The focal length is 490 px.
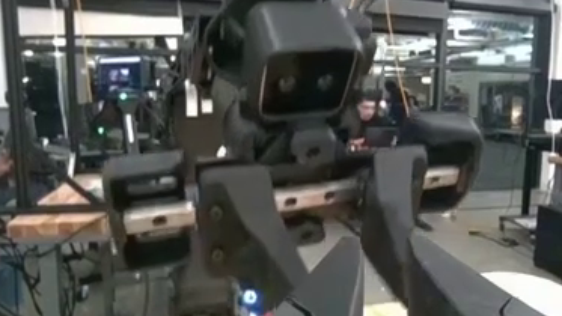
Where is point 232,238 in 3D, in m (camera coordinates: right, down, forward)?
(-0.020, 0.035, 0.214)

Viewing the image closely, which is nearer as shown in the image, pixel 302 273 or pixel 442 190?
pixel 302 273

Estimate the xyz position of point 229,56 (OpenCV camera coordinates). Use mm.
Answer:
(-28, -58, 290)

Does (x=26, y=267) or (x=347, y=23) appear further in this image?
(x=26, y=267)

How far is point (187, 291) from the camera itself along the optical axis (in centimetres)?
67.3

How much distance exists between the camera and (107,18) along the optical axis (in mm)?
4888

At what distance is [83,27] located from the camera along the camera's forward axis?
4877 millimetres

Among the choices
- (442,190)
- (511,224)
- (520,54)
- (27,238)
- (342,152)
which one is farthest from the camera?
(520,54)

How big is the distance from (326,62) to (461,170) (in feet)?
0.326

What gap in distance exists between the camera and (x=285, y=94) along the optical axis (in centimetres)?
22.5

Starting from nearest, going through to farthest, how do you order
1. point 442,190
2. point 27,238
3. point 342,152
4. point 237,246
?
point 237,246 < point 342,152 < point 442,190 < point 27,238

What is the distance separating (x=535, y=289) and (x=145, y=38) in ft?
16.095

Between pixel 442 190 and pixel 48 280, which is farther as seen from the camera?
pixel 48 280

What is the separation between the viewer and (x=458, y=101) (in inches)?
204.31

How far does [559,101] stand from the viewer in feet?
11.662

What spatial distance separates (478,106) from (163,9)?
3.410 m

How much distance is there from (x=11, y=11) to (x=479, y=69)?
4.572 metres

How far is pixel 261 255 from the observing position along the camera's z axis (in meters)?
0.202

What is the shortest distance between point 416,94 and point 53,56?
337.8cm

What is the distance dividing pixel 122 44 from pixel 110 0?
0.410m

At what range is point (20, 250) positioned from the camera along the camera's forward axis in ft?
5.642

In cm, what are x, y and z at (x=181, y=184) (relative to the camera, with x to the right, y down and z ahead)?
(-4.3, 1.2, 22.3)

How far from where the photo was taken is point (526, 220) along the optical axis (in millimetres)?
3936
